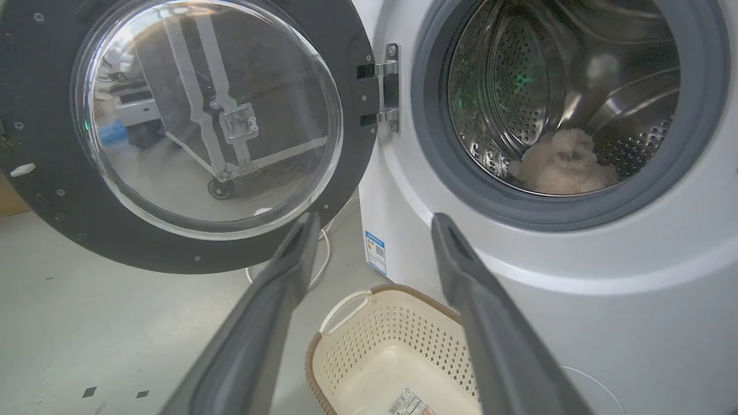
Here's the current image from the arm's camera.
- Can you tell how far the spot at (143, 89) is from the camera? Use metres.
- 0.321 metres.
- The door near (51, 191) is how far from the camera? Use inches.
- 12.5 inches.
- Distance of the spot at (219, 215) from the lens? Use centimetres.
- 41.4 centimetres.
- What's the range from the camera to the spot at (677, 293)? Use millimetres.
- 264 millimetres.
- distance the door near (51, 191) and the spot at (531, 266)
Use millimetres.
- 623 millimetres.
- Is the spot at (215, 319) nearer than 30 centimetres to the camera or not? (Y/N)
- N.
